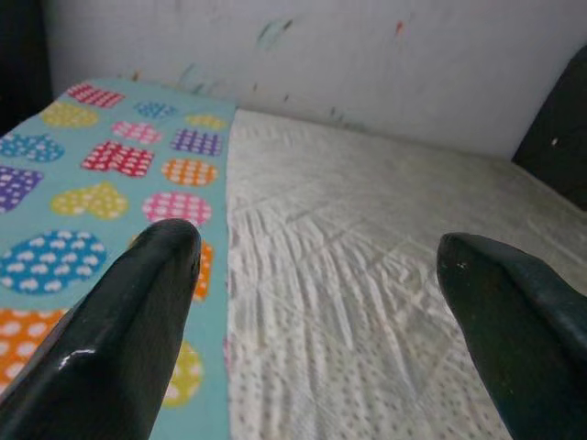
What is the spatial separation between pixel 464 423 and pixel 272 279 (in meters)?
0.33

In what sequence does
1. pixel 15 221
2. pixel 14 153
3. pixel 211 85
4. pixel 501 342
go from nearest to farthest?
pixel 501 342 < pixel 15 221 < pixel 14 153 < pixel 211 85

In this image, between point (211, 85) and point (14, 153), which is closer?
point (14, 153)

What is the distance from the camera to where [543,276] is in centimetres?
7.0

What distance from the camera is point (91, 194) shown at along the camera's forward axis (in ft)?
2.25

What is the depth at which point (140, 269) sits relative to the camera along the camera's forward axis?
2.84 inches

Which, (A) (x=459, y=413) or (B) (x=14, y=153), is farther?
(B) (x=14, y=153)

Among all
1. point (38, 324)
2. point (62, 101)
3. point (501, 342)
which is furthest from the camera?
point (62, 101)

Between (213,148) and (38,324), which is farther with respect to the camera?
(213,148)

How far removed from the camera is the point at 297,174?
971 mm

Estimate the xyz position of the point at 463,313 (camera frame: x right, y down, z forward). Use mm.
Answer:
(40, 23, 89)

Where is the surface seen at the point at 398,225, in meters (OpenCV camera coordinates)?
(0.238, 0.014, 0.870)

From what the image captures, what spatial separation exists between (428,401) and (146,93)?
1.12m

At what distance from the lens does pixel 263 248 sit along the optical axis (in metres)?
0.67

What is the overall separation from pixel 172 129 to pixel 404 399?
0.84 m

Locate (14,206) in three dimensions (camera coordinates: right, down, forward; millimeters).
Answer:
(-464, -21, 609)

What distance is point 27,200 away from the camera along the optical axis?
630 mm

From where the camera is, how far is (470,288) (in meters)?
0.09

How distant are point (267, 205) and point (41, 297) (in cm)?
43.9

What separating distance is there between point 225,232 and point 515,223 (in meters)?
0.84

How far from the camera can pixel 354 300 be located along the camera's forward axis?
0.61 m

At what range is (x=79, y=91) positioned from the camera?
1.03 metres

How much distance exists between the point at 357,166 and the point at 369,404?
0.77 metres
